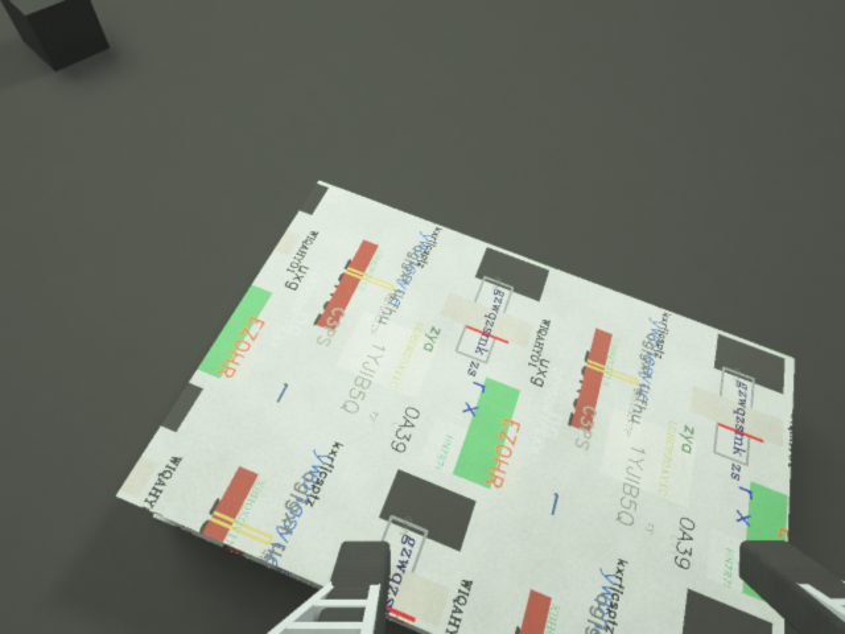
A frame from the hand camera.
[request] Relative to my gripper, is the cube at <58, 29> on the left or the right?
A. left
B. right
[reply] A
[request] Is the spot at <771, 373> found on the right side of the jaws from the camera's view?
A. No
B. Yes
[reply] B
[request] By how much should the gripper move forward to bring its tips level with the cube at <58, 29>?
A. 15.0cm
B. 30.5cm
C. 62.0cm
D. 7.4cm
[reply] A
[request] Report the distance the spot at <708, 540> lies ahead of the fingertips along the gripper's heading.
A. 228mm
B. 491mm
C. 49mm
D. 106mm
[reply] C
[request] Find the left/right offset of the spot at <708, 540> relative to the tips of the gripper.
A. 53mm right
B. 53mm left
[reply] A
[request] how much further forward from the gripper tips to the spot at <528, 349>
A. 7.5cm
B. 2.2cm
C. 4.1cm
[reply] A
